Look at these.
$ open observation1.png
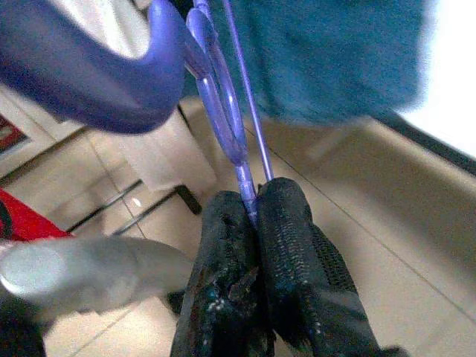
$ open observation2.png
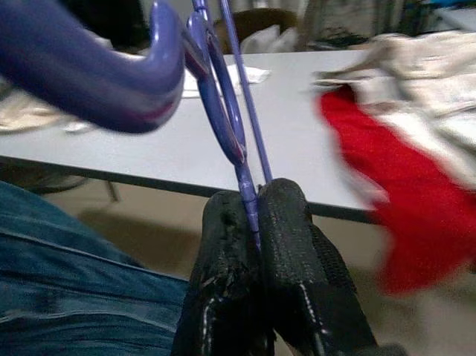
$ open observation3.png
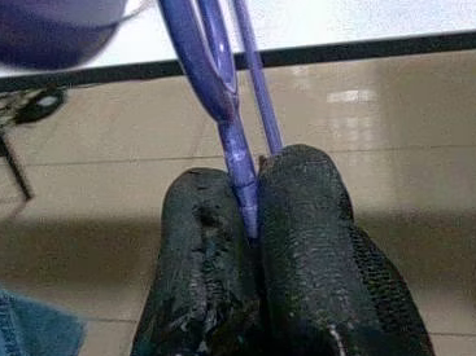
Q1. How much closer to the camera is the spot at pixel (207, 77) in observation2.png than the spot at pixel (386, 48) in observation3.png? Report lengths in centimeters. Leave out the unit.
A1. 31.0

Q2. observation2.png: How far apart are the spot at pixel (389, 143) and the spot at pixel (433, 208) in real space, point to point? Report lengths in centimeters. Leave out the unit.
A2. 11.9

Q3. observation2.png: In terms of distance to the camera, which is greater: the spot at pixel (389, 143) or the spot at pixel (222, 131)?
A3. spot at pixel (389, 143)

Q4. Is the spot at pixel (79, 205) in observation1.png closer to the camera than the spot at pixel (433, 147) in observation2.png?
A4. no

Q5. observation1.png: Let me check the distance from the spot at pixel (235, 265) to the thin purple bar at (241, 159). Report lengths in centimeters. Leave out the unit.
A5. 3.8

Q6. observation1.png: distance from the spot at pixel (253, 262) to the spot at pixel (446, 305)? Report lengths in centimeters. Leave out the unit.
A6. 83.0

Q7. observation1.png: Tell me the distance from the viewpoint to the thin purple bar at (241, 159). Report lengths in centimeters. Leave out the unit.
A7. 9.1

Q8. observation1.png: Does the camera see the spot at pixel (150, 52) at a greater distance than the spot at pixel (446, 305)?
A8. no

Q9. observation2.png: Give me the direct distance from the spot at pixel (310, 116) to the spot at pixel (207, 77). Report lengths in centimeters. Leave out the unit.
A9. 43.4

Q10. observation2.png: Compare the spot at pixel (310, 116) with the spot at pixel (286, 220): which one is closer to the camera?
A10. spot at pixel (286, 220)

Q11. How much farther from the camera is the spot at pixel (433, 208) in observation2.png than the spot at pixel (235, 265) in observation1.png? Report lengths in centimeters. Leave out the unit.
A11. 20.3

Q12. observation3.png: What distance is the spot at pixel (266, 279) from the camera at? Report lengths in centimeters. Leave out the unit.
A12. 6.7

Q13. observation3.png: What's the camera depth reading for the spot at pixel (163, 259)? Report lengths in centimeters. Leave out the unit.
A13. 6.9

